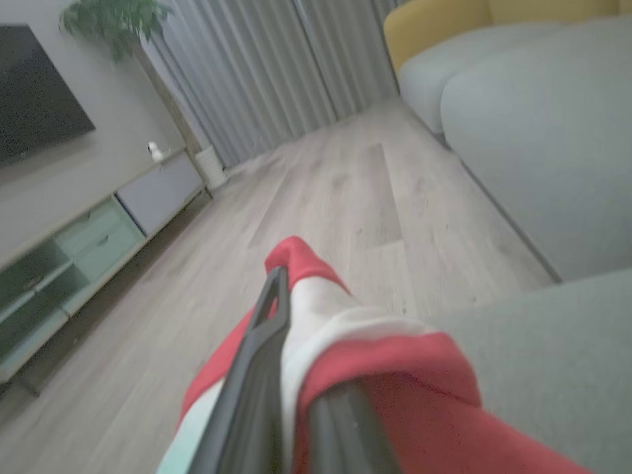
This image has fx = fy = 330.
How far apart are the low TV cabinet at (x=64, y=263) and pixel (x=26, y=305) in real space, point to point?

0.24 m

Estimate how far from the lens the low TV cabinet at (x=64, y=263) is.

1.48 m

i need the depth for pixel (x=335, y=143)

2.66 m

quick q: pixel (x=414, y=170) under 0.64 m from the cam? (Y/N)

N

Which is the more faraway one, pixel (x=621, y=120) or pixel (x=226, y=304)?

Pixel (x=226, y=304)

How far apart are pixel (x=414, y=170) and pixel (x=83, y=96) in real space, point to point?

2.33 m

